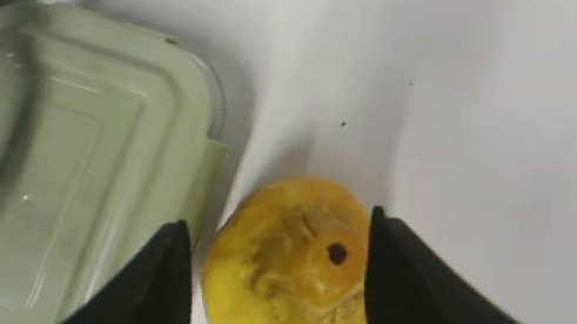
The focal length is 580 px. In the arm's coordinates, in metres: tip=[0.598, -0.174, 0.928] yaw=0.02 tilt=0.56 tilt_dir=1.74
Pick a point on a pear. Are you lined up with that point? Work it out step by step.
Pear: pixel (287, 277)
Where the gripper would land: (292, 237)
Offset right in the image: about -0.002 m
Offset up in the image: about -0.012 m
Image right, in the arm's axes = (cos(yaw), sin(yaw)) = (cos(0.02), sin(0.02)) = (1.000, 0.020)
Image up, in the arm's axes = (-sin(yaw), cos(yaw)) = (-0.020, 1.000)
Move = offset right * image right + offset up * image up = -0.002 * (1.000, 0.020) + (-0.012) * (-0.020, 1.000) = (-0.002, -0.012) m
Goal = tip + move = (0.598, -0.174) + (-0.002, -0.012) = (0.596, -0.186) m
Length of the move = sqrt((-0.002)^2 + (-0.012)^2) = 0.012 m
Lined up (within 0.02 m)? 0.012 < 0.02, so yes
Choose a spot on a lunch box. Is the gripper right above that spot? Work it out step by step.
Lunch box: pixel (59, 190)
Where the gripper would land: (292, 237)
Offset right in the image: about -0.085 m
Offset up in the image: about 0.017 m
Image right, in the arm's axes = (cos(yaw), sin(yaw)) = (cos(0.02), sin(0.02)) = (1.000, 0.020)
Image up, in the arm's axes = (-sin(yaw), cos(yaw)) = (-0.020, 1.000)
Move = offset right * image right + offset up * image up = -0.085 * (1.000, 0.020) + 0.017 * (-0.020, 1.000) = (-0.085, 0.015) m
Goal = tip + move = (0.598, -0.174) + (-0.085, 0.015) = (0.513, -0.159) m
Length of the move = sqrt((-0.085)^2 + 0.015^2) = 0.086 m
Lined up (within 0.02 m)? 0.086 >= 0.02, so no
